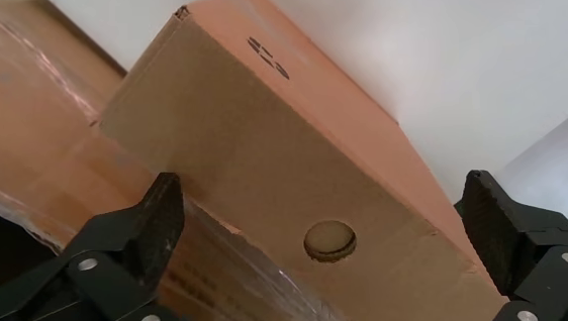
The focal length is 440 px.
Checking: how far is the small cardboard box near (294, 186) from my camera right now, in inches? Return JSON.
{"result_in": 6.0}
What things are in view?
There are cardboard boxes, clear tape and two black gripper fingers.
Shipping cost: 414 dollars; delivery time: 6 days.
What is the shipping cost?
The shipping cost is 414 dollars.
So how far away from us is pixel (512, 136) in this picture, in inches? Return JSON.
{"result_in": 16.7}
Looking at this photo, what's the depth of pixel (317, 286), in inches? Return JSON.
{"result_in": 6.8}
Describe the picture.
A tilted brown cardboard box with a round hole in its side sits between two black gripper fingers, with more taped cardboard beside it and white behind.
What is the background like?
The background is mostly a plain white surface.
